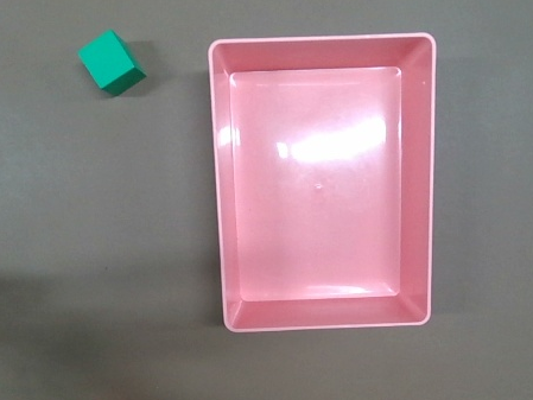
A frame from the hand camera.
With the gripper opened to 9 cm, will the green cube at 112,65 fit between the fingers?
yep
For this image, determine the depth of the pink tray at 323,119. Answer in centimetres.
roughly 58.4 cm
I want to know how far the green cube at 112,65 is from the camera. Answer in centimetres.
roughly 52.6 cm
